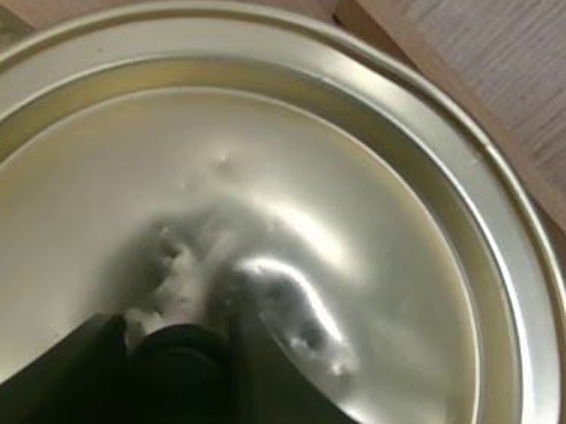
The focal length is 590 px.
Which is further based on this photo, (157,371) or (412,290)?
(412,290)

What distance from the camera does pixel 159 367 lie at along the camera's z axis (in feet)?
0.373

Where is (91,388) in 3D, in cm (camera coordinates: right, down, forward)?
(-3.3, 3.0, 10.0)

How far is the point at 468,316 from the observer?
0.461ft

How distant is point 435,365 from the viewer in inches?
5.52

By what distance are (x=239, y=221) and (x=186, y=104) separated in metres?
0.030

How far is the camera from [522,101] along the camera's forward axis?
8.07 inches

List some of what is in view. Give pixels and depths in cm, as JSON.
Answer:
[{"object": "small black knob", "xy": [177, 393], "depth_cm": 11.3}, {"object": "lid", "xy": [245, 177], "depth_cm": 13.9}]

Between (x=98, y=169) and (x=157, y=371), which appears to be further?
(x=98, y=169)

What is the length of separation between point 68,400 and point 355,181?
80mm

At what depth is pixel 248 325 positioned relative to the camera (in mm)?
121

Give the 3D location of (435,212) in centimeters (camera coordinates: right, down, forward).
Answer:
(3.5, 0.0, 14.0)

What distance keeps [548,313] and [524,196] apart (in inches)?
1.05

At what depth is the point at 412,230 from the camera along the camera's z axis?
140 mm

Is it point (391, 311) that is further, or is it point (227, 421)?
point (391, 311)

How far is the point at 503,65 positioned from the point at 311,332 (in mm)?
123

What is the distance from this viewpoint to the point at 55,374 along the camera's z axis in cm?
9.2

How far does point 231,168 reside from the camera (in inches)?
5.47
